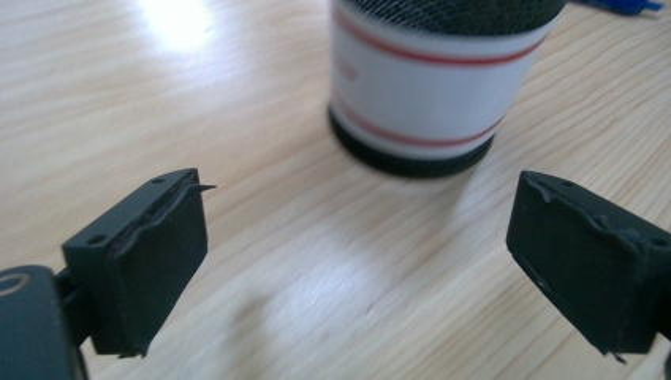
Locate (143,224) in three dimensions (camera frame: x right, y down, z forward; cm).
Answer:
(-3.9, 0.7, 7.0)

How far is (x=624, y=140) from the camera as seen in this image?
0.546 feet

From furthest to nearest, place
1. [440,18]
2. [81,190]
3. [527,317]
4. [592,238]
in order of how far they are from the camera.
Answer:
[81,190]
[527,317]
[440,18]
[592,238]

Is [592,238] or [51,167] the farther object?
[51,167]

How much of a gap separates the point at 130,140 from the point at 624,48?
288mm

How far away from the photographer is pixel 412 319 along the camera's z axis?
0.119 m

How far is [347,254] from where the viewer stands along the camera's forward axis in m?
0.133

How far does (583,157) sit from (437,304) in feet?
0.345

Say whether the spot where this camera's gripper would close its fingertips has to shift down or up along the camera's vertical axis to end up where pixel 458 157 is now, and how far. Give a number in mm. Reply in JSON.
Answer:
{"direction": "up", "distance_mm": 20}

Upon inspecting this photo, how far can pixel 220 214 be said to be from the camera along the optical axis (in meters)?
0.143

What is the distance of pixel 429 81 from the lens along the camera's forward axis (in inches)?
4.45

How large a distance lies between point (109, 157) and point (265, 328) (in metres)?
0.112

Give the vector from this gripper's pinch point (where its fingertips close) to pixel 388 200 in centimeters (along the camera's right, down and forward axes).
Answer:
(1.3, -0.2, 3.4)

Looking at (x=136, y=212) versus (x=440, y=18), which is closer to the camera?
(x=136, y=212)

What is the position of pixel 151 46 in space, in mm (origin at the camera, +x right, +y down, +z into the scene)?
(-113, -88, 210)

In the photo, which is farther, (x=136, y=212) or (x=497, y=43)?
(x=497, y=43)

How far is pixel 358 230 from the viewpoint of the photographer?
13.9 cm

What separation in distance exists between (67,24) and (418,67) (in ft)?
0.799

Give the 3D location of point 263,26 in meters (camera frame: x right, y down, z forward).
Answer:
(-0.046, -0.107, 0.223)

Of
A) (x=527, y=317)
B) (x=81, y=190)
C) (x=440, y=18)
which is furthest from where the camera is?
(x=81, y=190)

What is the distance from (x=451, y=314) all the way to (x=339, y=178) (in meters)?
0.071

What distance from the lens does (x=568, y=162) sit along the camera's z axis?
15.8 cm

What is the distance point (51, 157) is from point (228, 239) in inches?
3.96

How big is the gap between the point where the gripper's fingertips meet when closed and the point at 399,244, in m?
0.031

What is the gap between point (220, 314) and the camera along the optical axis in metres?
0.120

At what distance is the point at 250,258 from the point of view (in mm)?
131

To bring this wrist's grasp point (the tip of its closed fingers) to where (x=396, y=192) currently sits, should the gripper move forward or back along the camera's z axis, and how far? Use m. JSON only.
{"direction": "forward", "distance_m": 0.036}
